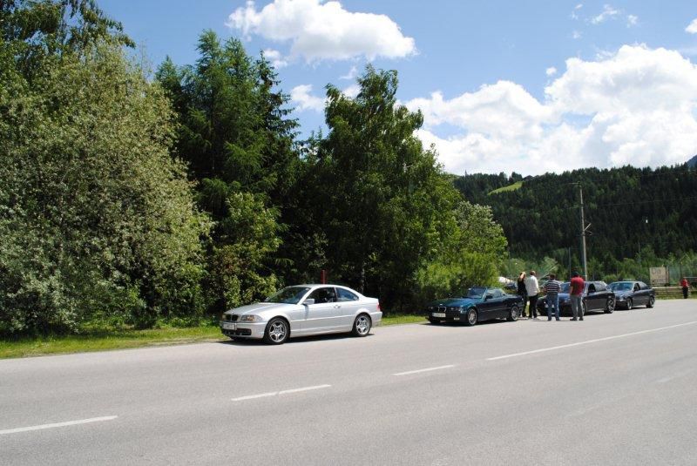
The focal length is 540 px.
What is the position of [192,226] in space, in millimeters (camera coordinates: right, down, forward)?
(-5647, -252, 19469)

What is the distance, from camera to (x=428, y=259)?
28109 millimetres

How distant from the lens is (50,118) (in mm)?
16203

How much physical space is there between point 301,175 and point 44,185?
48.6 ft

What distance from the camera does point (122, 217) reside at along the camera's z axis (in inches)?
631

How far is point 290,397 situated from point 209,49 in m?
22.3

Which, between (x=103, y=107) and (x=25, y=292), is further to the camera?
(x=103, y=107)

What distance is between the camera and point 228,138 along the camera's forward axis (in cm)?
2541

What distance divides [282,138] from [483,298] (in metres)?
14.3

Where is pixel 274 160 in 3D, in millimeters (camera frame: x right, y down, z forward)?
(-3921, -3852, 28719)

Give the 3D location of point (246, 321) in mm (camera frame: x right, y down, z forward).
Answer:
(-2648, 2298, 13945)

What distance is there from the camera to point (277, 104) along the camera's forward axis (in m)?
30.0

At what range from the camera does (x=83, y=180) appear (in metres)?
15.6

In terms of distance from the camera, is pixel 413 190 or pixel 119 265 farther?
pixel 413 190

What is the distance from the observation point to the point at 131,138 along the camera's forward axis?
16.6 meters

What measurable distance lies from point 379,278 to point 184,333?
13.3 meters

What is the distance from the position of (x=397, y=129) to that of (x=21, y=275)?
1815cm

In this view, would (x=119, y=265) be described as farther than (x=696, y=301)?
No

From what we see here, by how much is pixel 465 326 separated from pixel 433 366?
10.4m

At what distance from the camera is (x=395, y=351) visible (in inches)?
496

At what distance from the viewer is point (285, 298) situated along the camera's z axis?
607 inches

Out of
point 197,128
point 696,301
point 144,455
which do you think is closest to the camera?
point 144,455

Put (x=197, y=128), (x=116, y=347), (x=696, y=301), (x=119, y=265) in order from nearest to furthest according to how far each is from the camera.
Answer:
(x=116, y=347)
(x=119, y=265)
(x=197, y=128)
(x=696, y=301)
